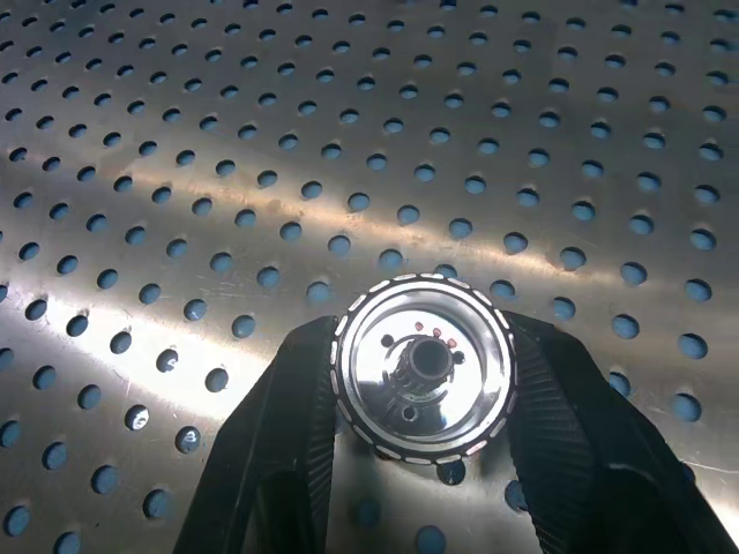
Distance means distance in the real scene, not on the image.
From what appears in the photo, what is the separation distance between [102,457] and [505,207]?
12.9 centimetres

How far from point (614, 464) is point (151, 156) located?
0.158m

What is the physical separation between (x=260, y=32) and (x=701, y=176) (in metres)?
0.163

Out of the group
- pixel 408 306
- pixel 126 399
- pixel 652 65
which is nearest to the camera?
pixel 408 306

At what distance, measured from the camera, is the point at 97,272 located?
0.449 feet

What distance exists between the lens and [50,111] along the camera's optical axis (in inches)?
6.72

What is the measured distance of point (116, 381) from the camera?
4.78 inches

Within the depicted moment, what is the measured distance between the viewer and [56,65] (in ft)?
0.599

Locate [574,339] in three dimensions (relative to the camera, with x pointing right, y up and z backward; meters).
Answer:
(0.038, -0.012, -0.081)

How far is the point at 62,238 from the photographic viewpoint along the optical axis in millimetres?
144

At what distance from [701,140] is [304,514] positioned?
0.527 ft

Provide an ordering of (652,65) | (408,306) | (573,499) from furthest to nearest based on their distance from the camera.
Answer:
(652,65)
(408,306)
(573,499)

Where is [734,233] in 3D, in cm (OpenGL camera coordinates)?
(10.7, 1.2, -13.0)

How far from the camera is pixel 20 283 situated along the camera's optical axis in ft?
0.451

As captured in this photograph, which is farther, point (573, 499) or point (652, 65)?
point (652, 65)

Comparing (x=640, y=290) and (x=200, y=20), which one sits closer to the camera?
(x=640, y=290)

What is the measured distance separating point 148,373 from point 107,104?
10.9 centimetres

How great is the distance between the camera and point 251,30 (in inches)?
7.10

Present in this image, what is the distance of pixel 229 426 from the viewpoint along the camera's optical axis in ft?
0.222

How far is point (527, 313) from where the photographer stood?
12.4 centimetres

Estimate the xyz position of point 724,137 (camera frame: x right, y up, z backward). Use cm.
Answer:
(11.6, 4.4, -14.3)

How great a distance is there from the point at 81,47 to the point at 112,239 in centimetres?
10.1

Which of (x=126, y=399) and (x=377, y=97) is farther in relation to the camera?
(x=377, y=97)
